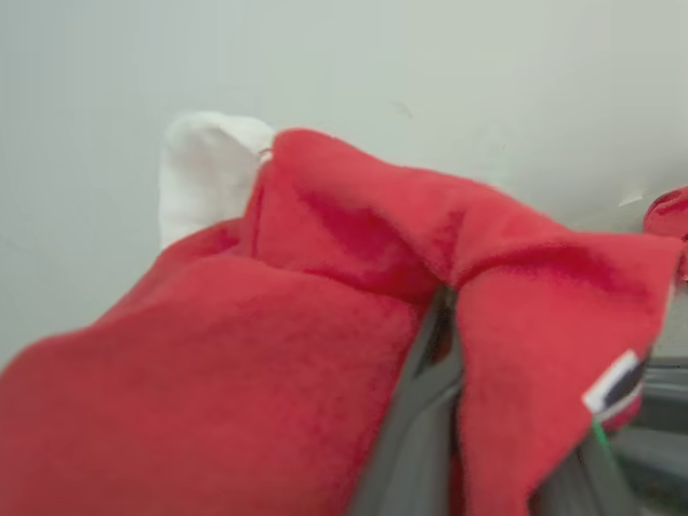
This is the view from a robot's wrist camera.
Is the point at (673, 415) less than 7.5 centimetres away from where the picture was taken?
No.

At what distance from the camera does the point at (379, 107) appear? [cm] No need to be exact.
Around 66 centimetres.

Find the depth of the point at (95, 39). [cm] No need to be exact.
Around 51 centimetres.

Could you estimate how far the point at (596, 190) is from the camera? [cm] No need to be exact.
Around 96 centimetres.

